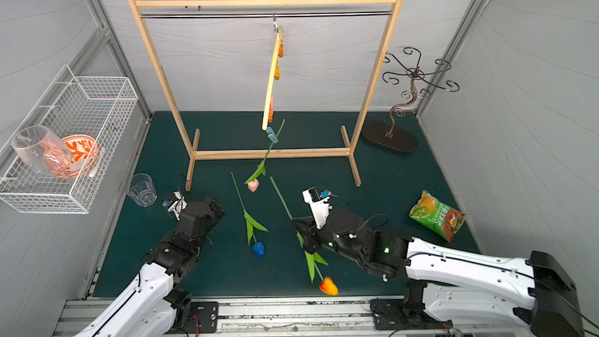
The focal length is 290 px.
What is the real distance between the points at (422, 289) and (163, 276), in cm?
57.1
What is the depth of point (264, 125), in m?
0.688
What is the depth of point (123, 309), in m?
0.486
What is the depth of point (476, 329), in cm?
74.6
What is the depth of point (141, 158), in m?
1.097
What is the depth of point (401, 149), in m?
1.107
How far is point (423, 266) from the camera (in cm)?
51.4
